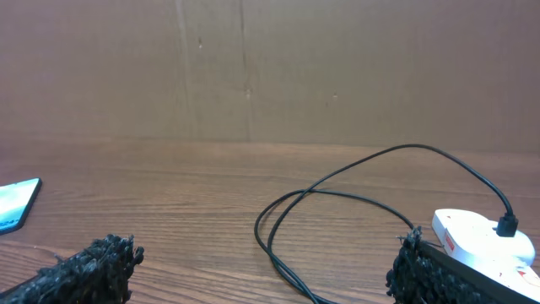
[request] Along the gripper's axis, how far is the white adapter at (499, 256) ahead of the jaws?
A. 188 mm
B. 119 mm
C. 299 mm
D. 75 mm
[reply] B. 119 mm
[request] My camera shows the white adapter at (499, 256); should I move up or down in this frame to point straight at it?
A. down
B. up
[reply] A. down
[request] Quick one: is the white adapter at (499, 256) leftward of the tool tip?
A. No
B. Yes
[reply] A. No
